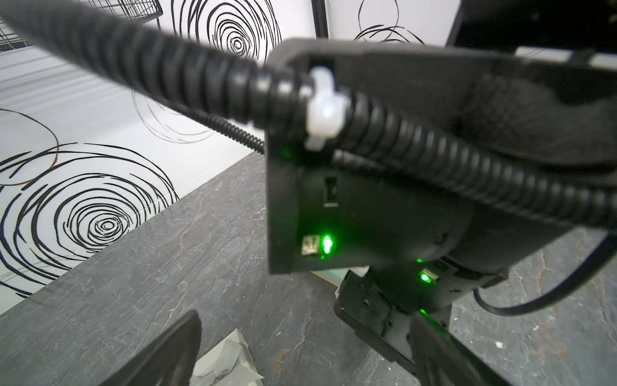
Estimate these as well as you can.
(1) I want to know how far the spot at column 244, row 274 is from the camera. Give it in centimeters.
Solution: 32.3
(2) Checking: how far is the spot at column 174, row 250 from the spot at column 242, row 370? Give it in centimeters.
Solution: 27.4
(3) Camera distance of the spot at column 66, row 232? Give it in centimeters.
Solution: 43.2
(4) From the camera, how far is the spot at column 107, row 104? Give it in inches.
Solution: 16.8
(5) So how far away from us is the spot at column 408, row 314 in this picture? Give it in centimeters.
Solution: 13.7
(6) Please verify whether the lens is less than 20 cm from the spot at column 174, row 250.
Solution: no
